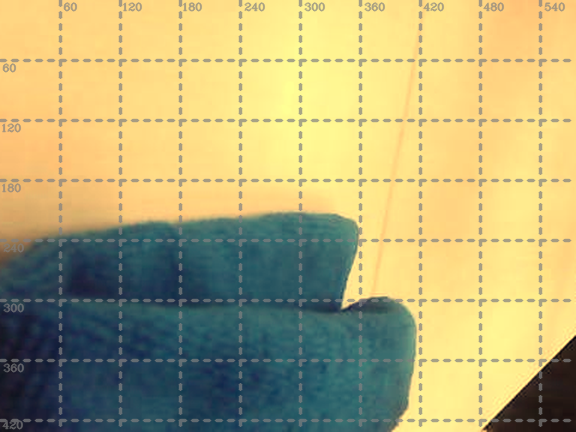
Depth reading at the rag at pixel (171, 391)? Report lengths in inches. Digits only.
4.2

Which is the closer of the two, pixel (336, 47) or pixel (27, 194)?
pixel (27, 194)

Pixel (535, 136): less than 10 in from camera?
Nope

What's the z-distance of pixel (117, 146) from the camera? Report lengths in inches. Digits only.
5.4

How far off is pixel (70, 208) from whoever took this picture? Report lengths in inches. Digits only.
5.1

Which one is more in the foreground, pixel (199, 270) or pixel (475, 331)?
pixel (199, 270)

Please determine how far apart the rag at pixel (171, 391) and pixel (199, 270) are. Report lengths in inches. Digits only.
1.6

